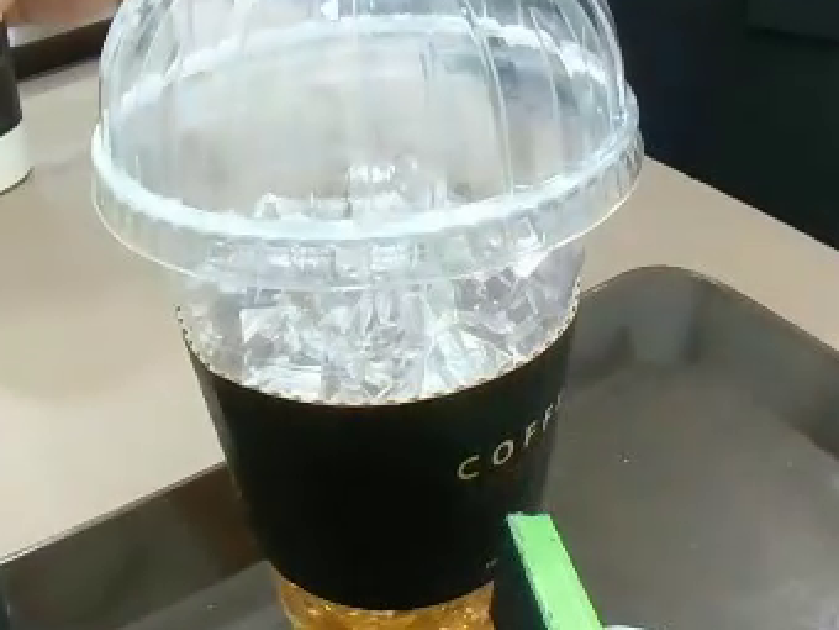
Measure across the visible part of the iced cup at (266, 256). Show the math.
Actual size ~ 8.0 cm
Opposite edges: (97, 207), (568, 345)
Size in the image = sqrt((568 - 97)**2 + (345 - 207)**2) = 491 px
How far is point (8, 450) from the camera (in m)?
0.30
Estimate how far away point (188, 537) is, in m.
0.24
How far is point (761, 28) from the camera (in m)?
0.41
